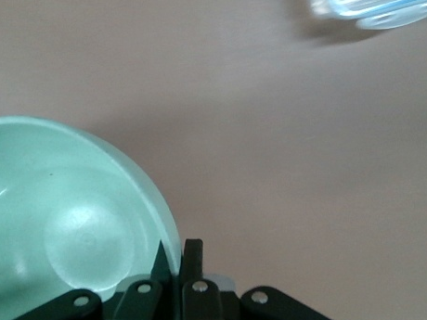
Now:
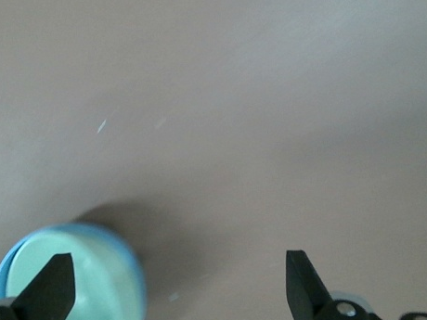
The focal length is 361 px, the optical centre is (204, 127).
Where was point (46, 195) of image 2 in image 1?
out of view
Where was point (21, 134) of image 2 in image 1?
out of view
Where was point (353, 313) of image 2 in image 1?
on the gripper
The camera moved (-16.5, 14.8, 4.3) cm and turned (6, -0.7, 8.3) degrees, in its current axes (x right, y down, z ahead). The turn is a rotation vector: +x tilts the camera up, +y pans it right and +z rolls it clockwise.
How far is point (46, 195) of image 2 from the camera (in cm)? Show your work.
Same point in image 1: out of view, so can't triangulate
Depth ≈ 35.2 cm
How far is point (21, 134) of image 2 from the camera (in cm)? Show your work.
Same point in image 1: out of view, so can't triangulate
Depth ≈ 34.9 cm
